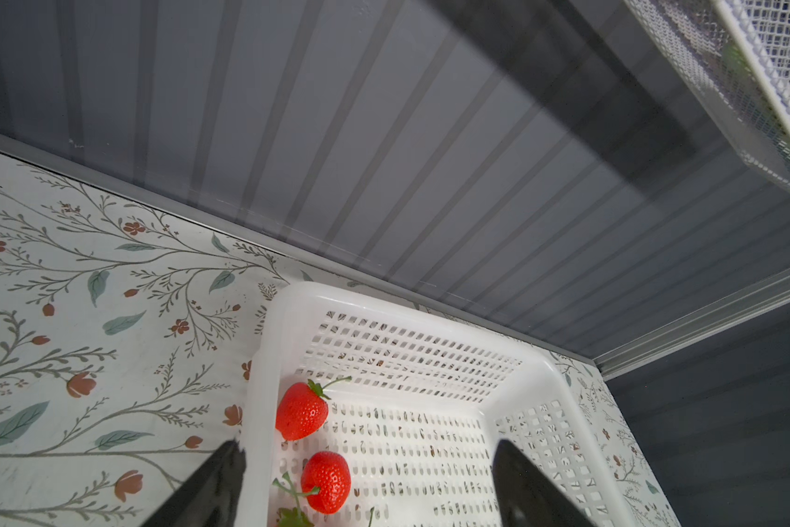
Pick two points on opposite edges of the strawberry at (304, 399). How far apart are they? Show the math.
True size ≈ 3.9 cm
Opposite edges: (288, 389), (328, 414)
Size in pixels = sqrt((328 - 288)^2 + (414 - 389)^2) = 47 px
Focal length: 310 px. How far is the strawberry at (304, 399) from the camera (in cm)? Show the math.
Depth = focal length * true size / size in pixels = 310 * 3.9 / 47 = 25.7 cm
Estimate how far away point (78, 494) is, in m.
0.192
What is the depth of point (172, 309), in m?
0.282
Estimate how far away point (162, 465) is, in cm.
21.9
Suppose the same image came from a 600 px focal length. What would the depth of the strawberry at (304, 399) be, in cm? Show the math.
Depth = focal length * true size / size in pixels = 600 * 3.9 / 47 = 49.8 cm
